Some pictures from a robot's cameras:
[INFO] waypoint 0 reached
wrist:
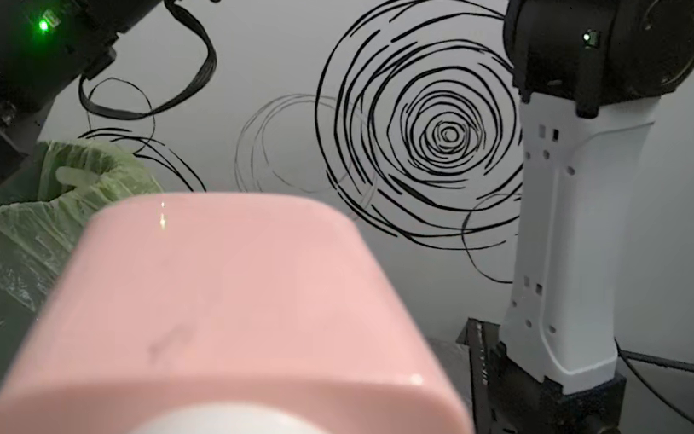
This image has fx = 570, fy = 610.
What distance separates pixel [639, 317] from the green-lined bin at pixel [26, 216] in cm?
~72.5 cm

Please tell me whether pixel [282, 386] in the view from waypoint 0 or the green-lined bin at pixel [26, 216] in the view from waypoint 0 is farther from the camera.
The green-lined bin at pixel [26, 216] in the view from waypoint 0

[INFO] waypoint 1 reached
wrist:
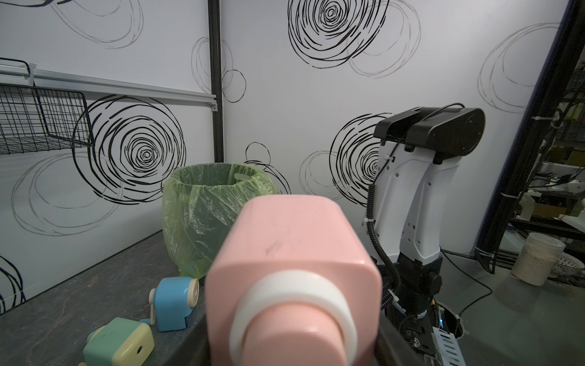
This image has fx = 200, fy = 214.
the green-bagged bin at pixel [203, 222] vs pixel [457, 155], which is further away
The green-bagged bin at pixel [203, 222]

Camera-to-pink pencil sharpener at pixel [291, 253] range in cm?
~6.7 cm

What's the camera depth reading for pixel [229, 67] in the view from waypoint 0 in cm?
~77.9 cm

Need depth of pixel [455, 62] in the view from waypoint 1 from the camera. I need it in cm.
~57.0 cm

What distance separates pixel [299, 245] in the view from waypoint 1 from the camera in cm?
~7.2 cm

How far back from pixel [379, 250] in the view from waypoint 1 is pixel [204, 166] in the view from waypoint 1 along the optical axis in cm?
~23.1 cm

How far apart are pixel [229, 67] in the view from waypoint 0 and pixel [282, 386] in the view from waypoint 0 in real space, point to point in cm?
~76.2 cm

